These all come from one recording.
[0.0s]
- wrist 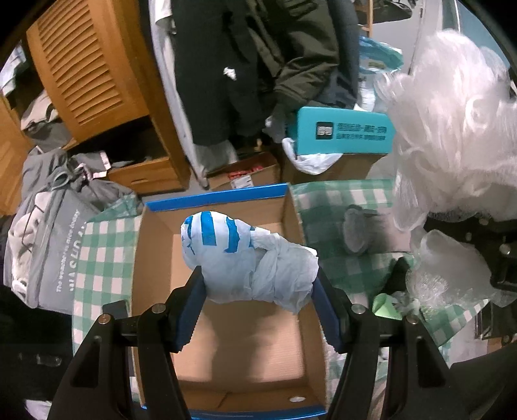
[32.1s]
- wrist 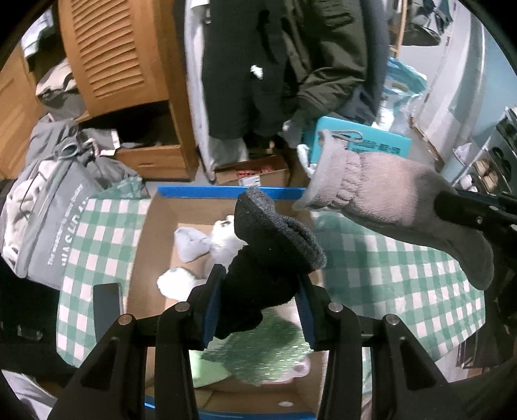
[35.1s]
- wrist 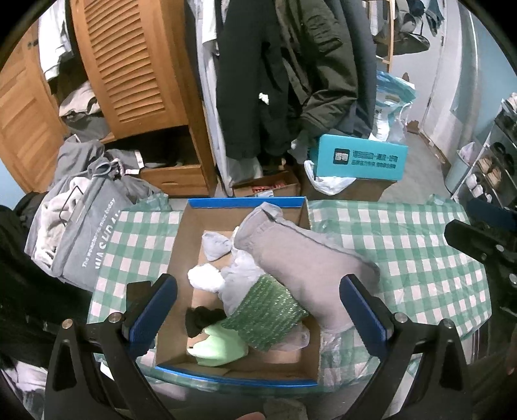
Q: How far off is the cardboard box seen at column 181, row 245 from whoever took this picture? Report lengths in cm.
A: approx. 33.3 centimetres
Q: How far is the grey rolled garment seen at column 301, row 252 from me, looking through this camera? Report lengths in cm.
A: approx. 24.9 centimetres
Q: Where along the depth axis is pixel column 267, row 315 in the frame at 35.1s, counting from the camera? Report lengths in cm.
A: approx. 22.3 centimetres
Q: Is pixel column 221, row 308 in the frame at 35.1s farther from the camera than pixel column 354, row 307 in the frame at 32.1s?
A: yes
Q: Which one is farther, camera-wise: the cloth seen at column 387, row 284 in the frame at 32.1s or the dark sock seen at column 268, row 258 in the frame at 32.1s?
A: the cloth
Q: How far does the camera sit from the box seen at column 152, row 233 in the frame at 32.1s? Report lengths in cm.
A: approx. 25.9 centimetres
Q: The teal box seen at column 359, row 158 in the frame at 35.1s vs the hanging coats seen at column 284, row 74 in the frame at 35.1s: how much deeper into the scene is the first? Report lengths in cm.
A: approx. 8.5 centimetres
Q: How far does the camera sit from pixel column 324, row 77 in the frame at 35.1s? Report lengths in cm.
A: approx. 42.9 centimetres
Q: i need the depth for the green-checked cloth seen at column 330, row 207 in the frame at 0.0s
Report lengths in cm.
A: approx. 36.3 centimetres
